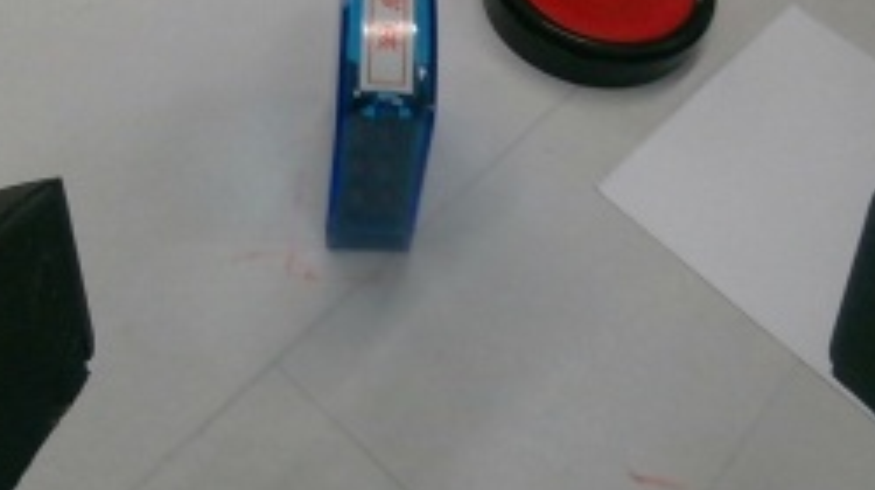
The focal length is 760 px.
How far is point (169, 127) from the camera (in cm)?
20.1
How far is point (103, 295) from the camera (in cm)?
17.9
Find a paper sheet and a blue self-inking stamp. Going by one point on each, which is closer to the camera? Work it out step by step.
Paper sheet: at (803, 131), depth ≈ 22.0 cm
Blue self-inking stamp: at (386, 61), depth ≈ 14.6 cm
Comparison: 14.6 < 22.0
Closer: blue self-inking stamp
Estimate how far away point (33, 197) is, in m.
0.079
